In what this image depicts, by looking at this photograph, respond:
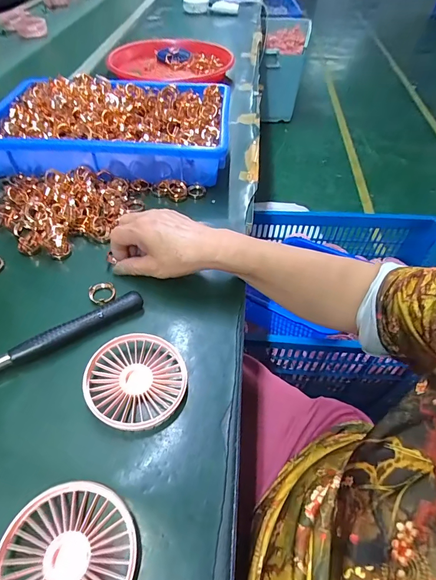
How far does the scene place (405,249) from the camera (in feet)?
3.631

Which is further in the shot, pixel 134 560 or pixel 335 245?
pixel 335 245

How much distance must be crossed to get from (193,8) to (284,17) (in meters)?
1.487

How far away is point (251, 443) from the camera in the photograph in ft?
1.496

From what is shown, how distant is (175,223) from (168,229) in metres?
0.012

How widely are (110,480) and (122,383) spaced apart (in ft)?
0.255

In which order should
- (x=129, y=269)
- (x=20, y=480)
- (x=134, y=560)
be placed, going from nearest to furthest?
1. (x=134, y=560)
2. (x=20, y=480)
3. (x=129, y=269)

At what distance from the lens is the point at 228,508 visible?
0.241m

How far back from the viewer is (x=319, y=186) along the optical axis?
188.0cm

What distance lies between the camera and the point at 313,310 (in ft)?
1.241

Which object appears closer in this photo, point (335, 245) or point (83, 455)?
point (83, 455)

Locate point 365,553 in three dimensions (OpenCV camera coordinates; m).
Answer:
(0.091, 0.164, 0.203)

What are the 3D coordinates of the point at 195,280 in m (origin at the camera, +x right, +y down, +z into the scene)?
(-0.027, -0.011, 0.393)

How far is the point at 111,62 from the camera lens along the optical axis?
769 mm

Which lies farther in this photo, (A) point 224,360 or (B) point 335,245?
(B) point 335,245

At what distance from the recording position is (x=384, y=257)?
114.4 centimetres

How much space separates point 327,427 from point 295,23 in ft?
8.571

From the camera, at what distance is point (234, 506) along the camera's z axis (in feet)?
0.802

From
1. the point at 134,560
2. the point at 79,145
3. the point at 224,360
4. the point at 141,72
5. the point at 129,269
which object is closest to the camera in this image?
the point at 134,560

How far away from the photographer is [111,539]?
214mm

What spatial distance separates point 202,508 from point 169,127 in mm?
563

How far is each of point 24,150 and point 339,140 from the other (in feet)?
7.016

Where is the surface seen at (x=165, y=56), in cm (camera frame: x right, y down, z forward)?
(-12.4, -53.6, 80.5)
